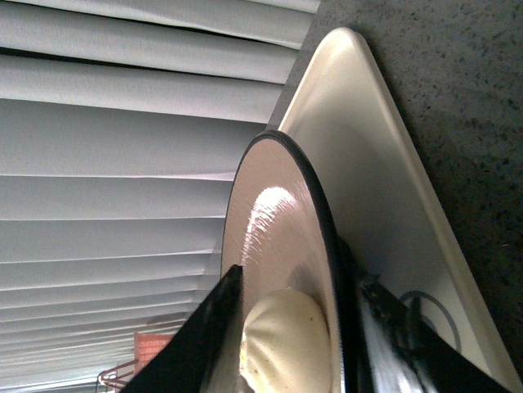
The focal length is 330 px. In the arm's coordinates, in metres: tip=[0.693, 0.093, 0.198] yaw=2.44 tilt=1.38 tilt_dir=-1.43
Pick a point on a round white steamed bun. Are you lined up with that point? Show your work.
Round white steamed bun: at (286, 343)
Going straight down, the gripper lands at: (331, 273)
Gap right in the image ≈ -0.044 m
Gap up in the image ≈ -0.031 m
Image right, in the arm's axes = (cos(yaw), sin(yaw)) = (cos(2.44), sin(2.44)) = (-0.764, 0.645)
Image up, in the arm's axes = (-sin(yaw), cos(yaw)) = (-0.645, -0.764)
Move = gap right × image right + gap up × image up = -0.044 × (-0.764, 0.645) + (-0.031) × (-0.645, -0.764) = (0.054, -0.005) m
New position = tip + move = (0.693, 0.093) + (0.054, -0.005) = (0.747, 0.088) m
Length of the move = √(0.054² + (-0.005)²) = 0.054 m
Lined up (within 0.02 m)? 0.054 ≥ 0.02, so no
